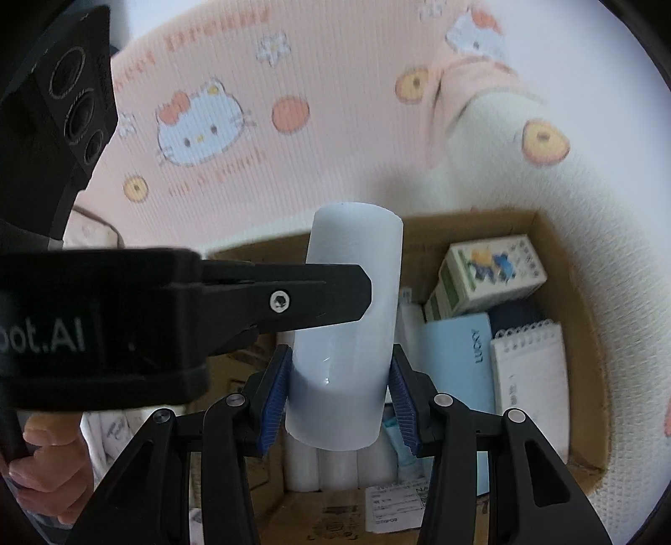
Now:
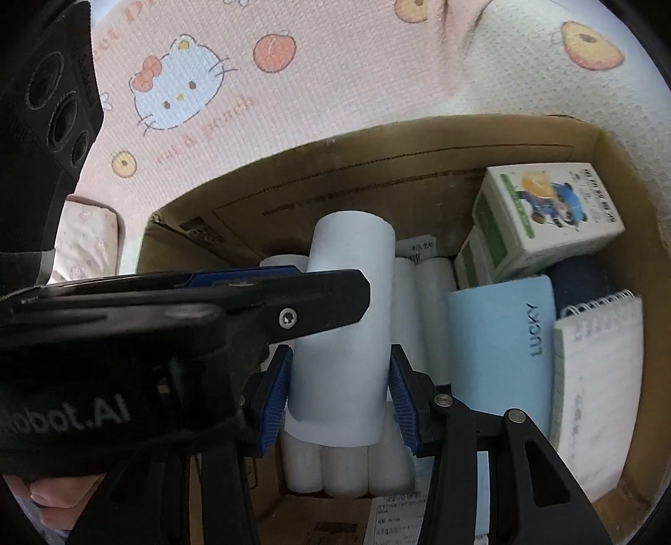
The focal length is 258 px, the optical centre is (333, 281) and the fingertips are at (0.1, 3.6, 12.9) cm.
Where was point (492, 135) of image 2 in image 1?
[454, 222]
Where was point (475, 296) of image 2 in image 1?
[437, 327]
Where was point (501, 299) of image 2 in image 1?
[454, 328]
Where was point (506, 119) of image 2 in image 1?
[465, 213]
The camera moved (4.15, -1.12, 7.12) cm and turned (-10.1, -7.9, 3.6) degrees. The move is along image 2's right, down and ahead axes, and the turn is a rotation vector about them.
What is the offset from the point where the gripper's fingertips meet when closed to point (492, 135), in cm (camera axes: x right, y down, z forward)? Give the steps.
Same point in image 1: (454, 222)
Lens distortion: too large to triangulate
Depth by eye ≈ 12.0 cm
Right of the camera ≈ 10.0 cm
Down from the camera ≈ -9.2 cm
From the fingertips = (right, down, depth) - fingertips = (10.0, -9.2, 12.0) - (0.1, 3.6, 12.9) = (9.9, -12.8, -0.9) cm
Between the fingers? no
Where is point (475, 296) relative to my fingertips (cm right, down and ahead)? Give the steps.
Same point in image 1: (437, 327)
Lens distortion: too large to triangulate
Depth by eye ≈ 12.4 cm
Right of the camera ≈ 7.7 cm
Down from the camera ≈ 0.8 cm
From the fingertips = (right, down, depth) - fingertips = (7.7, 0.8, 12.4) - (0.1, 3.6, 12.9) = (7.6, -2.8, -0.5) cm
Between the fingers? no
